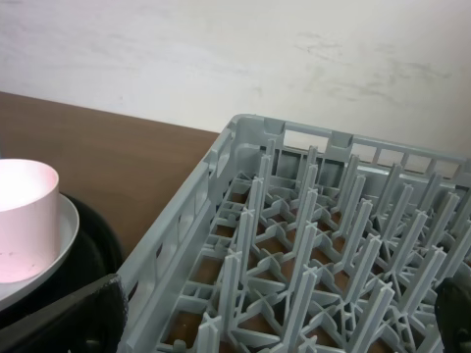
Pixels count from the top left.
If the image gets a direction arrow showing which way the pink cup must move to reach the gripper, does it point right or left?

right

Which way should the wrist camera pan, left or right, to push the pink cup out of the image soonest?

right

